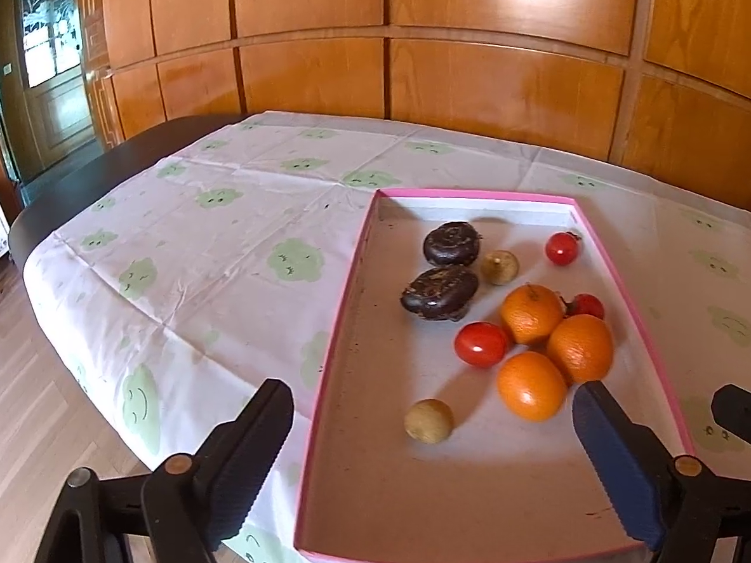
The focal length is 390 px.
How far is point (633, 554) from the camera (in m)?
0.139
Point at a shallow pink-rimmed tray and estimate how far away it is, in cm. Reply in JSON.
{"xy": [506, 494], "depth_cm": 17.0}
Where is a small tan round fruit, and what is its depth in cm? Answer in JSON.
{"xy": [429, 423], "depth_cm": 18.1}
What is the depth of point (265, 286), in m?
0.290
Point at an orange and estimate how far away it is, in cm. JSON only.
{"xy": [531, 385], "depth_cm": 19.0}
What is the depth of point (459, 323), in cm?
26.1
